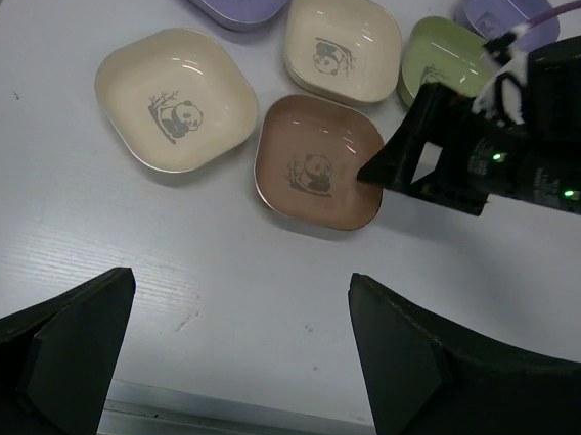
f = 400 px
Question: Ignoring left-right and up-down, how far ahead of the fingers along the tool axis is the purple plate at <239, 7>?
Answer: 16.8 in or so.

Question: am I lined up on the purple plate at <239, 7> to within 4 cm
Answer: no

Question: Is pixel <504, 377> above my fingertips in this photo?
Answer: No.

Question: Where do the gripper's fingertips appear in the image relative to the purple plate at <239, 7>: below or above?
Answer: The gripper's fingertips appear below the purple plate at <239, 7> in the image.

